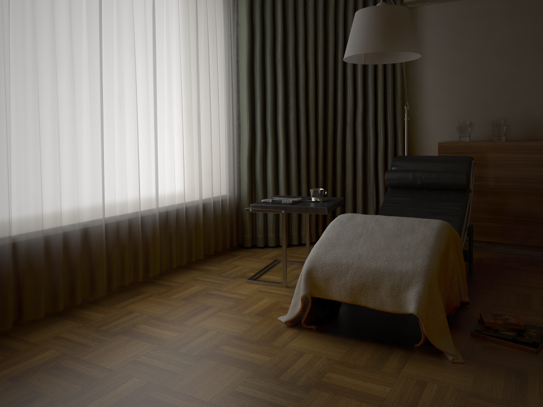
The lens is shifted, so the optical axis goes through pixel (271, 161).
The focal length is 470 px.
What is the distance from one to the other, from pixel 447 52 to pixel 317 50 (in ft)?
4.03

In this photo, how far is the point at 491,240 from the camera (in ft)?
12.5

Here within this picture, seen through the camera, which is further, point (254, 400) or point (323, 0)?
point (323, 0)

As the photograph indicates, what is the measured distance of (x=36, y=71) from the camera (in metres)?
2.37

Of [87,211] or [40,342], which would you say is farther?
[87,211]

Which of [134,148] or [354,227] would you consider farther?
[134,148]

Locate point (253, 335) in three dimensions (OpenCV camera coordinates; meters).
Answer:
(-0.09, 0.84, 2.26)

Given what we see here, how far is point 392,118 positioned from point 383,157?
365 millimetres

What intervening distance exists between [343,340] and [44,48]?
2107mm

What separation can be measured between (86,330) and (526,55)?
3920 millimetres

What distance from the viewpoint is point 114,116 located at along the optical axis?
9.37ft

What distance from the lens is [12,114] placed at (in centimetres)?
233

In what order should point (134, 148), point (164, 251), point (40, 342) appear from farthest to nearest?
point (164, 251)
point (134, 148)
point (40, 342)

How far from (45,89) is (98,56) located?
1.28ft

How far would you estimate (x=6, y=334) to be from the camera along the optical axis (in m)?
2.31

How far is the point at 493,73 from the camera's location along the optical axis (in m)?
4.12

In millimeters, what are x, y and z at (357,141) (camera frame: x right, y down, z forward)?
(782, -184, 4277)

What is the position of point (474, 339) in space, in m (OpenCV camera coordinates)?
(0.95, 0.83, 2.18)

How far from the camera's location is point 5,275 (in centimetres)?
225

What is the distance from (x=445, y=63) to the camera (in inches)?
170

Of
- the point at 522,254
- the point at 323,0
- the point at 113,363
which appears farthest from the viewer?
the point at 323,0

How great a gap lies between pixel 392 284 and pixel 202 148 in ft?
6.54

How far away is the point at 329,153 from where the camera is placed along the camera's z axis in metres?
4.21
